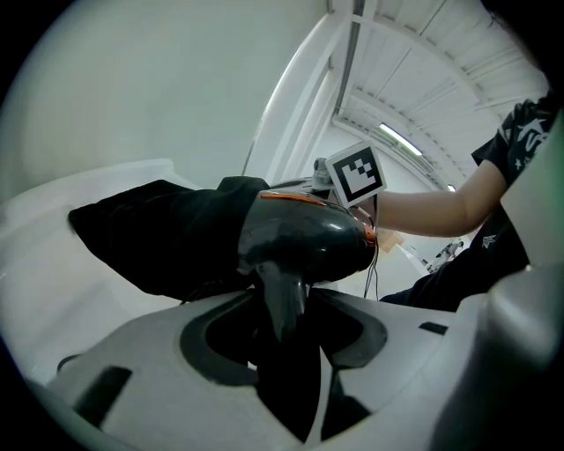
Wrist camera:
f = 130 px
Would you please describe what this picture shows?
A fisheye view shows a dark, glossy device with orange trim in front of black fabric and pale surfaces, with a person in a dark patterned short-sleeved top at the right, under a white ceiling.
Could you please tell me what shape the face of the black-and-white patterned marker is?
The face of the marker is square.
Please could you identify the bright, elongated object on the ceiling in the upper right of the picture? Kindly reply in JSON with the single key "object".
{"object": "ceiling light"}
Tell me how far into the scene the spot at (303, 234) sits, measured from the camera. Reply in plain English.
Estimated at 0.09m.
